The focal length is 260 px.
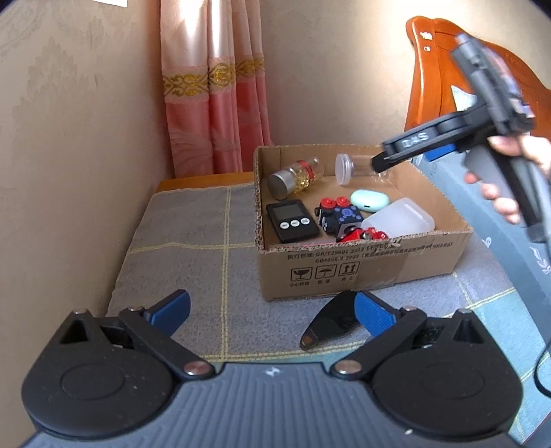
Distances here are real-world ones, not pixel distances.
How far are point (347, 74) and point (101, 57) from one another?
1.00 m

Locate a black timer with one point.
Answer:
(292, 220)

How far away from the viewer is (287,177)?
1.182 ft

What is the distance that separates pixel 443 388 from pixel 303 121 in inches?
45.54

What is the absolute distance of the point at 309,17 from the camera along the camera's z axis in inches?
30.09

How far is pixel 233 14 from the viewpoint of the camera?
0.46 m

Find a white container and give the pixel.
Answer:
(401, 219)

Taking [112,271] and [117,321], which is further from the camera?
[112,271]

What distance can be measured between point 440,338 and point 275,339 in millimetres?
191

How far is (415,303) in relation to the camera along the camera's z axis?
259 millimetres

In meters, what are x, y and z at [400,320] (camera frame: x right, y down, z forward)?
(0.047, 0.033, 0.083)

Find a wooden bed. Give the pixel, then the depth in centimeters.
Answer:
(447, 69), 76.6 centimeters

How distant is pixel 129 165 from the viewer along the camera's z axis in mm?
356

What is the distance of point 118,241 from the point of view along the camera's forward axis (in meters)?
0.32

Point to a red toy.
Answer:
(362,236)

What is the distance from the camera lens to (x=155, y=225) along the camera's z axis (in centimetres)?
35.7

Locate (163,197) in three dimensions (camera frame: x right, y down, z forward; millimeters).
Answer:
(-189, -60, 415)

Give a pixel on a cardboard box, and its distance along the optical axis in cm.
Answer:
(362, 272), 25.0 cm

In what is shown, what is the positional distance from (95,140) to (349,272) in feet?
1.12

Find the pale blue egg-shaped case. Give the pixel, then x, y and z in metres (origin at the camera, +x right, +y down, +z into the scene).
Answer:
[369,200], at (0.138, -0.045, 0.346)

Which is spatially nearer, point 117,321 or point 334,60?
point 117,321

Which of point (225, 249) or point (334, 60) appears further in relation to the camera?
point (334, 60)

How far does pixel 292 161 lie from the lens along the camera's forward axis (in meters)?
0.43
